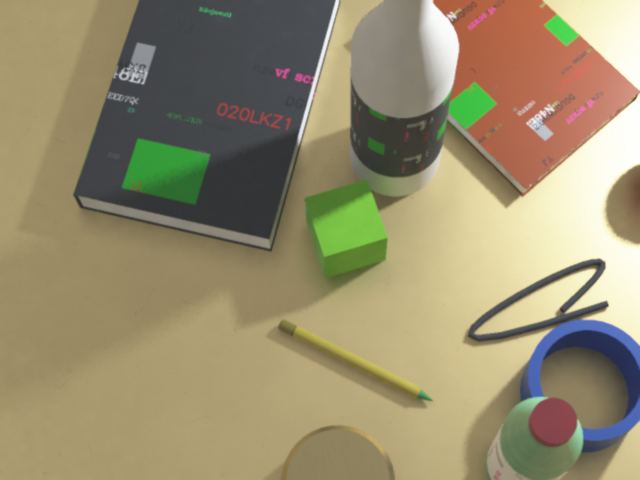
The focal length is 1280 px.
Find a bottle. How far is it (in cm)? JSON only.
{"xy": [536, 442], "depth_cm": 84.1}
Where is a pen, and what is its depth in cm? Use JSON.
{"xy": [353, 360], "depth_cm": 100.6}
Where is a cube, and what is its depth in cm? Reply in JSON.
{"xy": [346, 228], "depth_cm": 99.9}
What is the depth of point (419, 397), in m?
0.998
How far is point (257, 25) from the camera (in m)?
1.088
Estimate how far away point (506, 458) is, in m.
0.881
